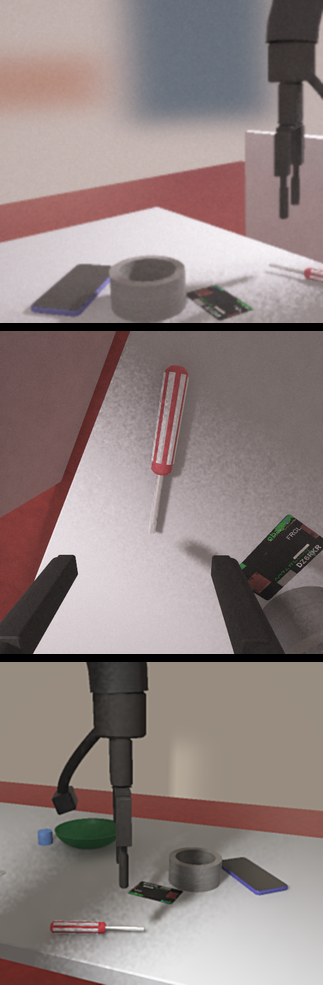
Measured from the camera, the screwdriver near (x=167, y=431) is 0.163 m away.
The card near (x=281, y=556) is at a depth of 0.215 m.
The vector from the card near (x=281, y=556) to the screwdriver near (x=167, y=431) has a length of 0.166 m.
